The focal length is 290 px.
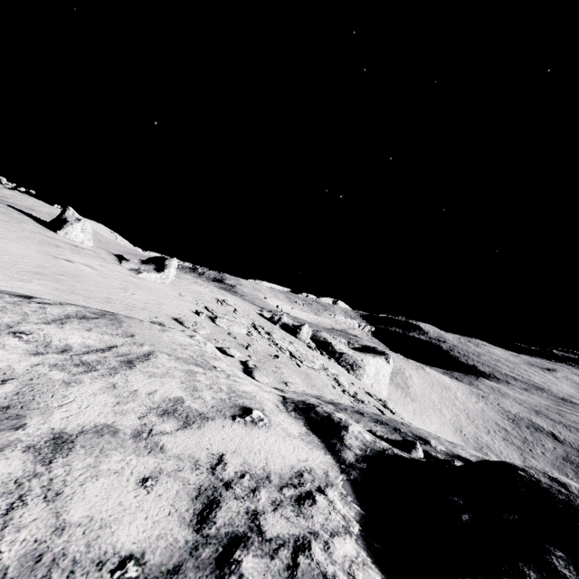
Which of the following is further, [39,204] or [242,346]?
[39,204]

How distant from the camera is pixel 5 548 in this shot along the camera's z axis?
2943 millimetres

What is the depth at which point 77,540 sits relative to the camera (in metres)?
3.23

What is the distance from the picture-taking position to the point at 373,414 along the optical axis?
15.1m

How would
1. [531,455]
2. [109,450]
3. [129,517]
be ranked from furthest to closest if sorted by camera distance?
1. [531,455]
2. [109,450]
3. [129,517]

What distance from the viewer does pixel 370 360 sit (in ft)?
168

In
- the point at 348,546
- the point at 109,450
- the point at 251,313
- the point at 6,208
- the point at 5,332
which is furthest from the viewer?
the point at 251,313

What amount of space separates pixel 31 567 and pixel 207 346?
9.44m

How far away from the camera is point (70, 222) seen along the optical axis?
21.4 meters

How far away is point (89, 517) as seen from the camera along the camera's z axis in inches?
137

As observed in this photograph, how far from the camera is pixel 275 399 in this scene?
30.3ft

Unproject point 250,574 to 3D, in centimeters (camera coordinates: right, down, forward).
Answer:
(-46, 336, 340)

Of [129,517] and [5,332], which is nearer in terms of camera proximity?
[129,517]

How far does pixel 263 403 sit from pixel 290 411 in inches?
38.3

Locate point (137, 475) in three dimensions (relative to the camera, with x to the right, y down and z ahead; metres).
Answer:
(-2.23, 2.72, 4.23)

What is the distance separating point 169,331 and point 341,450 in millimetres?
7423

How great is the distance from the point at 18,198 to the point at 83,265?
33.4 meters

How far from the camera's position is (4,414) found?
441 centimetres

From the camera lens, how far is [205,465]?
4.84 metres

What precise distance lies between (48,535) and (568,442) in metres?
112

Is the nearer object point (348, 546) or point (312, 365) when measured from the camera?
point (348, 546)

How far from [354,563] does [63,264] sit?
1752cm

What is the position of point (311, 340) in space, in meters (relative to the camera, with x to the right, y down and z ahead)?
(3.60, 8.30, 47.00)
